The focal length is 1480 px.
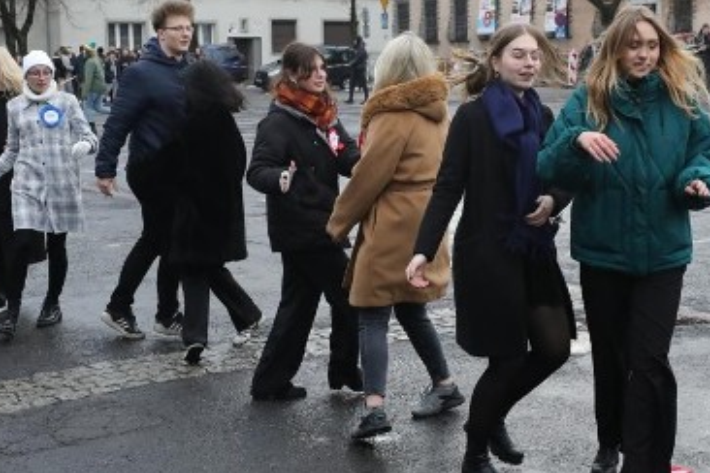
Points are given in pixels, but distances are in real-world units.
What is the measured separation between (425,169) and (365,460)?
1.30 metres

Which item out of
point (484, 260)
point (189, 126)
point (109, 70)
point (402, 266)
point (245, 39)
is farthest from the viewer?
point (245, 39)

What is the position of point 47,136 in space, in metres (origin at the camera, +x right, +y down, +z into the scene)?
(-1.94, -0.63, 9.45)

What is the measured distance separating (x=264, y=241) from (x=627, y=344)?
8338mm

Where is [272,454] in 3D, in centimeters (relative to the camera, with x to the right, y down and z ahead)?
(-36, 97, 658)

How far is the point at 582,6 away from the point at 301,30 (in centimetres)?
1468

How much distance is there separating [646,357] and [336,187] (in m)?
2.53

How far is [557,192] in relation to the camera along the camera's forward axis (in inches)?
218

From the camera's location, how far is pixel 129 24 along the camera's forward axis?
234 ft

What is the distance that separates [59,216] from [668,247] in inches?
202

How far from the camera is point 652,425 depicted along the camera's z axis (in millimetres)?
5264

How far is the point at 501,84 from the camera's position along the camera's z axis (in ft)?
18.6

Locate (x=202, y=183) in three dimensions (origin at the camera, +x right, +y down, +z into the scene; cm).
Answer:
(-85, -30, 828)

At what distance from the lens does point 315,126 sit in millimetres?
7361

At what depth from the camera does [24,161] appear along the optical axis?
370 inches

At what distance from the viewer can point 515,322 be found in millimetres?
5548

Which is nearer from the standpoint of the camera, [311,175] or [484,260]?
[484,260]

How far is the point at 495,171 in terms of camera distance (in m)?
5.59

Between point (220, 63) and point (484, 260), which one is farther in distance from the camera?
point (220, 63)

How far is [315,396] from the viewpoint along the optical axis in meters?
7.63

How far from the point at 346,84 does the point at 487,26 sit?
27.7 m

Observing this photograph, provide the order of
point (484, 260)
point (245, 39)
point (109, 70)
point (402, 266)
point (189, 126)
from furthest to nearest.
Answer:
point (245, 39) → point (109, 70) → point (189, 126) → point (402, 266) → point (484, 260)
